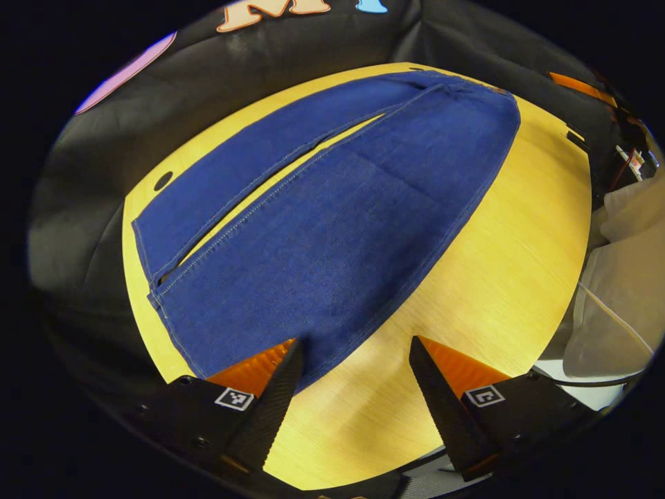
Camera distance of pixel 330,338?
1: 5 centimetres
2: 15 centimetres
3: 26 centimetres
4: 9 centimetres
2
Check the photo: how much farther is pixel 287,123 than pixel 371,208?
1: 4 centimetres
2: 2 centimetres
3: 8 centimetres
3
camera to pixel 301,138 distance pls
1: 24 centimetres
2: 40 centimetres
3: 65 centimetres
1
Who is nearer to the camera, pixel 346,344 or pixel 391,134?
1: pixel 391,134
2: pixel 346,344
2
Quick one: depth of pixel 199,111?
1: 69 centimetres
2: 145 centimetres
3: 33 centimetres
3
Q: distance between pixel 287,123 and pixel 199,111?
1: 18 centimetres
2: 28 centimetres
2
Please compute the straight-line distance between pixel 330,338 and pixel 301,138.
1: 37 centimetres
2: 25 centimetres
2
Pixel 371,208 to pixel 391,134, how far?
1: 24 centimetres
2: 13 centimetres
2
